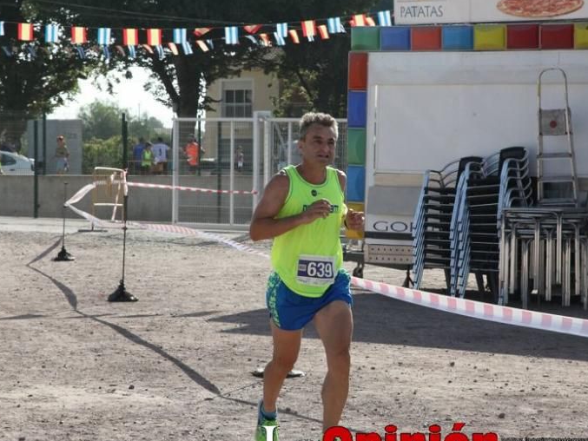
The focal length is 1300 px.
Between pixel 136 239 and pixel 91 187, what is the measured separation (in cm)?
338

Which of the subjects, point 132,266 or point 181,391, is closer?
point 181,391

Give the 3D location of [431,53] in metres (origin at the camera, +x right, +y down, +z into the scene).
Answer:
(1.56, -1.90, 14.74)

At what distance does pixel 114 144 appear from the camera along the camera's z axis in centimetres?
3839

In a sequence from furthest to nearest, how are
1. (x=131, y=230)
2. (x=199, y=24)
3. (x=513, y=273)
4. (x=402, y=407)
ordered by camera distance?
(x=199, y=24), (x=131, y=230), (x=513, y=273), (x=402, y=407)

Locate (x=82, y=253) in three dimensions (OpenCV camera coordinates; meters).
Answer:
(-3.20, 0.49, 19.69)

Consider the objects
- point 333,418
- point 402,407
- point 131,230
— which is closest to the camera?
point 333,418

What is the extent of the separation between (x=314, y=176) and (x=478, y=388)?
276 centimetres

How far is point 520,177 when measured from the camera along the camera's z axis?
45.9 feet

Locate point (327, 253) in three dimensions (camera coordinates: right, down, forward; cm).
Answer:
(17, 16, 653)

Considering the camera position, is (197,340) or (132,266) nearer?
(197,340)

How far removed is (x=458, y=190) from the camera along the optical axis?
14.1 m

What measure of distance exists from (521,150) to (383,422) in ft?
23.5

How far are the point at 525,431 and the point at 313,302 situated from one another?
5.39 feet

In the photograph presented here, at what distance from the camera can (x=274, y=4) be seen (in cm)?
4358

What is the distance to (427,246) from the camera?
14.5 metres

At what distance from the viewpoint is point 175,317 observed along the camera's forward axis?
41.0ft

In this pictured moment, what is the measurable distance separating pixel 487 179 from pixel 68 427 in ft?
25.7

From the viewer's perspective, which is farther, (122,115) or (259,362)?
(122,115)

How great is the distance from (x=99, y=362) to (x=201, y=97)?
42.0 metres

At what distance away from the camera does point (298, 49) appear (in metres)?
47.3

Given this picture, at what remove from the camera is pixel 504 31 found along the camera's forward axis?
14378 mm

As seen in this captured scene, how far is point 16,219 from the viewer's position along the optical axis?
28630 millimetres
